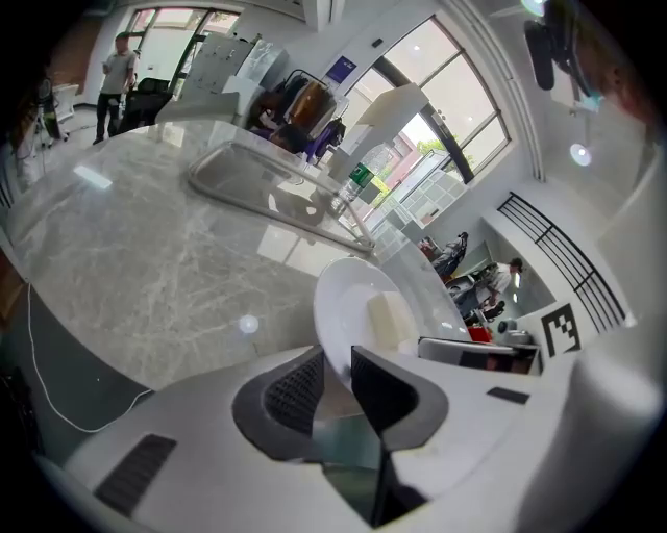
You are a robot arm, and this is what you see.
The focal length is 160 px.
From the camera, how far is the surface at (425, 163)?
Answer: 3.127 m
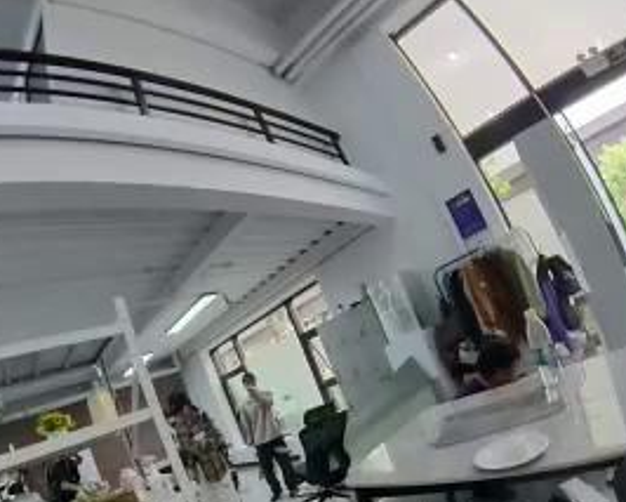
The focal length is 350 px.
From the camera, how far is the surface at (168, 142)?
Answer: 2.190 m
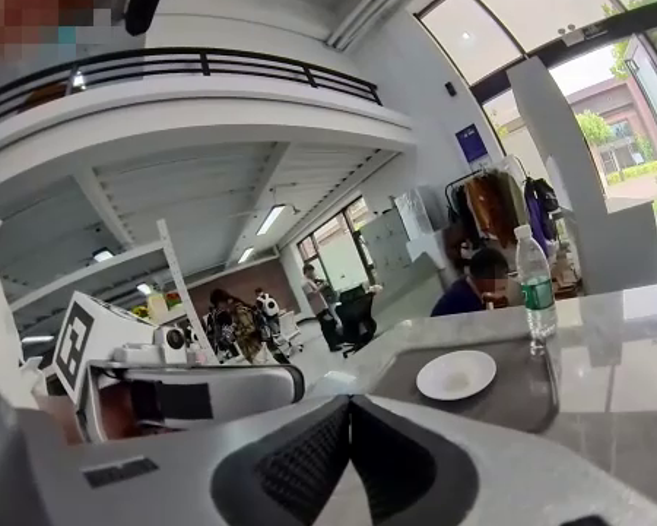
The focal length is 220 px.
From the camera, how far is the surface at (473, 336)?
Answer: 0.454 m
